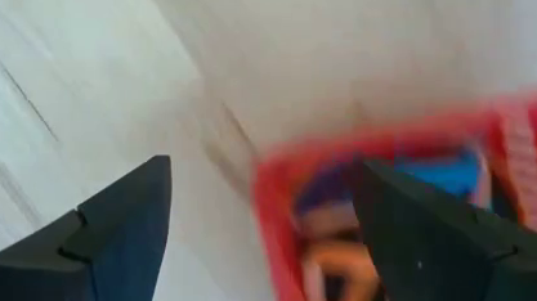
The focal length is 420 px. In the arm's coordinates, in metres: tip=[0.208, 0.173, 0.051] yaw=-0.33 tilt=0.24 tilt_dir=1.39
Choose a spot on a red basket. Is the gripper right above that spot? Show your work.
Red basket: pixel (399, 139)
Spot straight below the gripper: (258, 128)
Gap right in the image ≈ 0.059 m
Gap up in the image ≈ -0.004 m
Image right, in the arm's axes = (cos(yaw), sin(yaw)) = (cos(-0.33), sin(-0.33)) = (0.946, -0.324)
Image up, in the arm's axes = (-sin(yaw), cos(yaw)) = (0.324, 0.946)
Move = gap right · image right + gap up · image up = 0.059 · (0.946, -0.324) + (-0.004) · (0.324, 0.946) = (0.055, -0.023) m
Goal = tip + move = (0.208, 0.173) + (0.055, -0.023) = (0.263, 0.150) m
Distance to move = √(0.055² + (-0.023)²) = 0.060 m
Lined up (within 0.02 m)? 0.060 ≥ 0.02, so no
